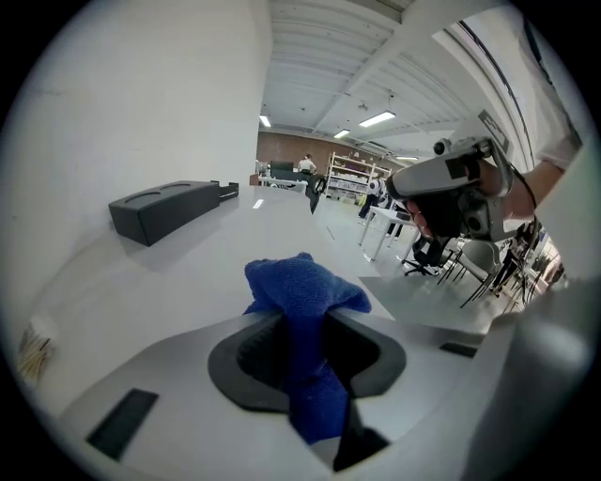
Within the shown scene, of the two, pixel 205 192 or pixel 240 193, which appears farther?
pixel 240 193

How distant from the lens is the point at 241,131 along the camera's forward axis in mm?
977

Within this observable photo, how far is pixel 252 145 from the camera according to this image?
4.410 ft

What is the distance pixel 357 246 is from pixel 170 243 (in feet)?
8.935

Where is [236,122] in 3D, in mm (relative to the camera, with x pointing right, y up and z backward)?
(-473, 863, -817)

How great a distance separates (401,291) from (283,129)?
18.314ft

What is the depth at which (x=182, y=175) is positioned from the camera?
440 mm

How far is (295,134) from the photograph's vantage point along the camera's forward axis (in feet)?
14.086

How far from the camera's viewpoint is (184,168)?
442mm

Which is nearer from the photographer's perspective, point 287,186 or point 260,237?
point 260,237

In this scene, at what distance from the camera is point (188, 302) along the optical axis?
0.389 feet

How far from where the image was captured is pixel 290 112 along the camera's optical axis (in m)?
3.131

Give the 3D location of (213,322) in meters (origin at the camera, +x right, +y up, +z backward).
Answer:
(-0.082, -0.079, -0.110)

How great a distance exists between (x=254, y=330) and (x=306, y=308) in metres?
0.036

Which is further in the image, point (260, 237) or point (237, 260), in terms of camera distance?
point (260, 237)

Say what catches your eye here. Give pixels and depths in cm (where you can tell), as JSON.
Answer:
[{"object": "dark rectangular box", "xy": [164, 209]}, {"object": "blue cloth", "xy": [301, 287], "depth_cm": 9.4}]

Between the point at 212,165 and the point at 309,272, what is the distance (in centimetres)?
87.0

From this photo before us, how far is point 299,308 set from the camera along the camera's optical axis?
0.089 m
